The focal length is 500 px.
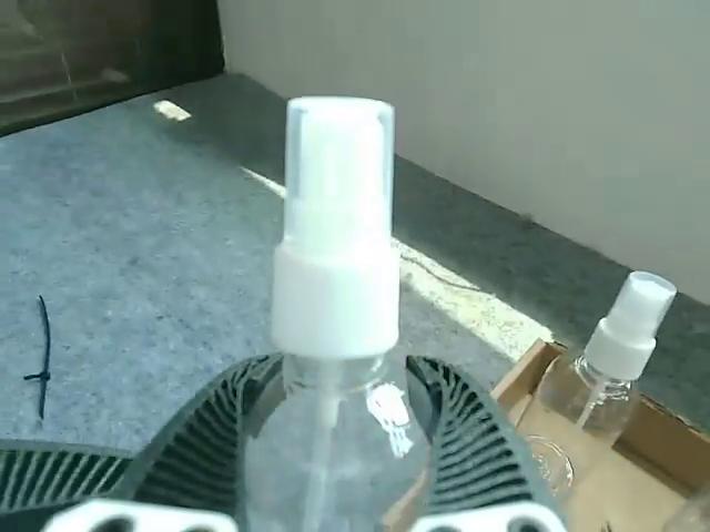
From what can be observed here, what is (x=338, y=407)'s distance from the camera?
0.315ft

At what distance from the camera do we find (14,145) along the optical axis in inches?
20.10

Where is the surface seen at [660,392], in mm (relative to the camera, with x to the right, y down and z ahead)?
(191, 83, 327)

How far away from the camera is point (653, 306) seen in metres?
0.188

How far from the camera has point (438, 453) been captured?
0.089 meters

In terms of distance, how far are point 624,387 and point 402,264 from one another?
219 millimetres

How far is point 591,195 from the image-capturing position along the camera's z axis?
0.412 meters

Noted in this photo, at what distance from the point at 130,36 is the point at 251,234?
0.326 m

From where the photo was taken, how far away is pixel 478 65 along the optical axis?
0.426 m

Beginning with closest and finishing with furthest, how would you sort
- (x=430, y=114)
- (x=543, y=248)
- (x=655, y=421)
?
(x=655, y=421) < (x=543, y=248) < (x=430, y=114)

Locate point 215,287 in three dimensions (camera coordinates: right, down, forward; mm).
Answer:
(-114, 16, 376)

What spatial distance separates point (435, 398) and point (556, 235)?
1.236 ft

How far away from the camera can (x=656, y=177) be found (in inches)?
14.61

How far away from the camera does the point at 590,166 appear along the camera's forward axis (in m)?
0.401

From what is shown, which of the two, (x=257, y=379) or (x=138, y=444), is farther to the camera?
(x=138, y=444)

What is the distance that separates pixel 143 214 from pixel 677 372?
1.420 ft

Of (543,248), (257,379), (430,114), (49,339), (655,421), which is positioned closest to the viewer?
(257,379)

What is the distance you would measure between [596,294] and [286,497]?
355 millimetres

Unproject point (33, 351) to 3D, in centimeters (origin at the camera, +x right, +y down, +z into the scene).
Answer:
(-21.7, 5.6, 32.5)

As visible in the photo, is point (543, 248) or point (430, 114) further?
point (430, 114)

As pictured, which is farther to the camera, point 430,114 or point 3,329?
point 430,114

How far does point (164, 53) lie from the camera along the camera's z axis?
1.994 feet
